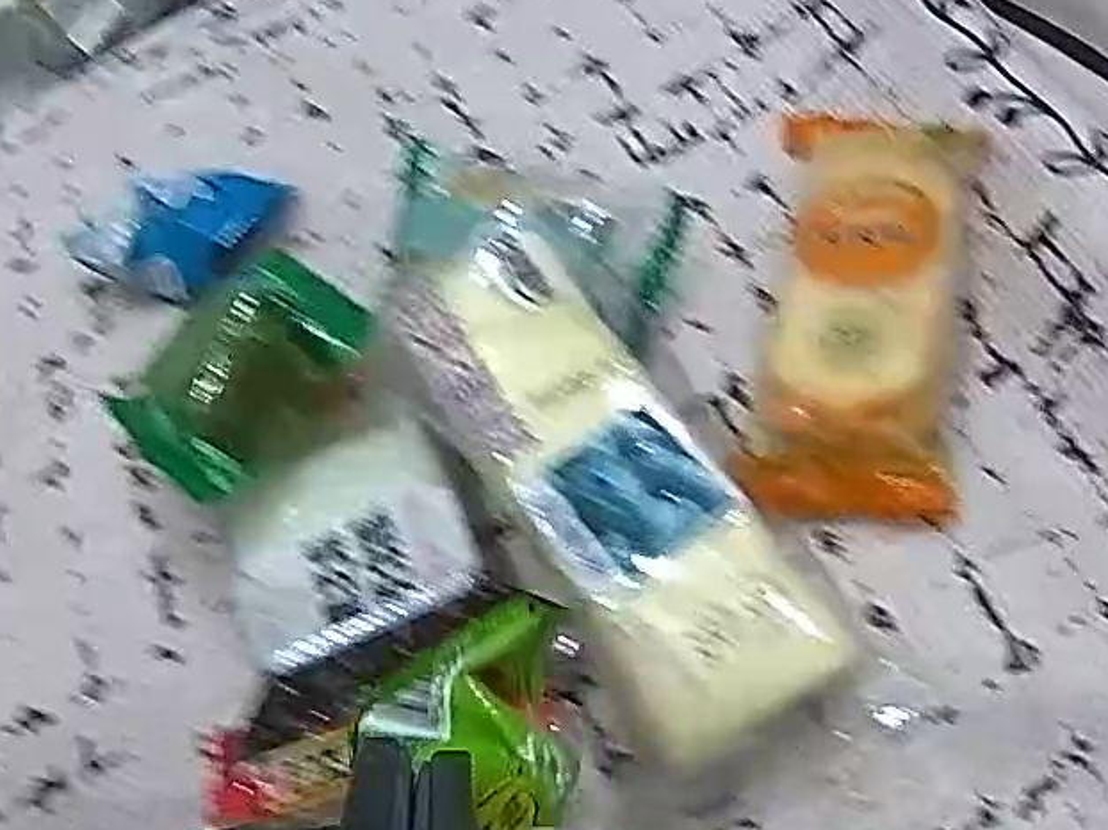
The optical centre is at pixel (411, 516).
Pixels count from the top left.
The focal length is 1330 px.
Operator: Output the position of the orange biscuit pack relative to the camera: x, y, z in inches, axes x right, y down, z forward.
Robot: 3.5, -1.0, 10.3
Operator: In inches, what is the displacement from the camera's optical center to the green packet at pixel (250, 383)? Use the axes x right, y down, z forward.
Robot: -1.5, -0.6, 11.2
